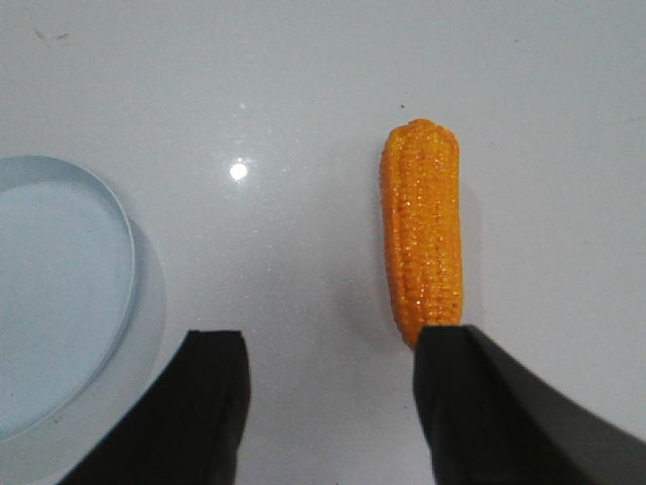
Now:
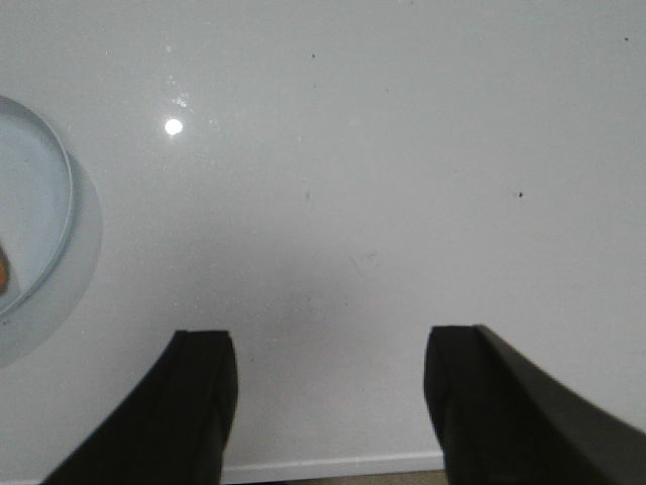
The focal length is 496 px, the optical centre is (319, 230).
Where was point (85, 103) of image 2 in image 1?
[149, 164]
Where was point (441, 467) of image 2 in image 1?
out of view
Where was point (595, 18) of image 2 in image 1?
out of view
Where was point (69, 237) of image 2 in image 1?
[130, 313]
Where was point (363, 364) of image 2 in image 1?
out of view
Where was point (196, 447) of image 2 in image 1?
on the gripper
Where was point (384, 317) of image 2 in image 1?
hidden
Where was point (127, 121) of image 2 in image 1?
[193, 182]
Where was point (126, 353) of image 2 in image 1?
hidden
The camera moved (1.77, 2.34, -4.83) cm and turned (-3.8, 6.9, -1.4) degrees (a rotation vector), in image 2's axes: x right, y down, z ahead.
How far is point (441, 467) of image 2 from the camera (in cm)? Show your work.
Match in image 1: out of view, so can't triangulate
Depth by eye ~ 30.2 cm
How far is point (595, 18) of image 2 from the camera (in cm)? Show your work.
Match in image 1: out of view, so can't triangulate
Depth by eye ~ 40.2 cm
